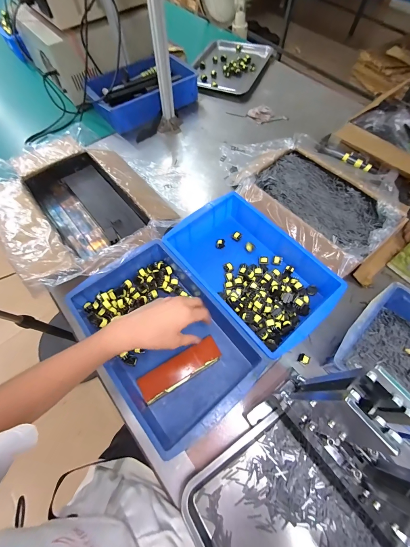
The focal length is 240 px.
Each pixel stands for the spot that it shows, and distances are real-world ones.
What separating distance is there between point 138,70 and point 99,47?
142 millimetres

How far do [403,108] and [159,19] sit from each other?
76.9 centimetres

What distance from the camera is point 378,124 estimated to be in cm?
78.0

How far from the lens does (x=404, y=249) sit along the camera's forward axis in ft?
2.08

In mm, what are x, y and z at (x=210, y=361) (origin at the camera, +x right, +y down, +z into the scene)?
(11, 184, 509)

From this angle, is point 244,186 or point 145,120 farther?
point 145,120

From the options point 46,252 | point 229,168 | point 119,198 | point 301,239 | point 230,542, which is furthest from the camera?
point 229,168

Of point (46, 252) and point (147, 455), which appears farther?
point (46, 252)

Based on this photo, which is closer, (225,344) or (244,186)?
(225,344)

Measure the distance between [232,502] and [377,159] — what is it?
953 millimetres

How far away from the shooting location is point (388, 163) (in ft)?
2.42

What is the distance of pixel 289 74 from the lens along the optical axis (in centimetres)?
102.4

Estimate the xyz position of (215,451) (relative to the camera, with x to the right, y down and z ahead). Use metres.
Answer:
(0.019, 0.328, 0.451)

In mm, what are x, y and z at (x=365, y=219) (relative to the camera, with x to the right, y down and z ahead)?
(407, -137, 621)

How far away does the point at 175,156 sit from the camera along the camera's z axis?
0.83 metres

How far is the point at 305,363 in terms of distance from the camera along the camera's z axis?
0.51m

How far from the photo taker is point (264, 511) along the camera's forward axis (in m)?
0.41

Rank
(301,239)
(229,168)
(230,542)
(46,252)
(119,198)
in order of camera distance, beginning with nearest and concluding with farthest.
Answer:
(230,542), (46,252), (301,239), (119,198), (229,168)

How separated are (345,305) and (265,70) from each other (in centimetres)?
106.5

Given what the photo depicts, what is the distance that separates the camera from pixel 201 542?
0.39 meters

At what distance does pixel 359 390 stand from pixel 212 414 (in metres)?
0.25

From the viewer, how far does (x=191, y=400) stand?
487 mm

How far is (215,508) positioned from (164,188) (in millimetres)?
764
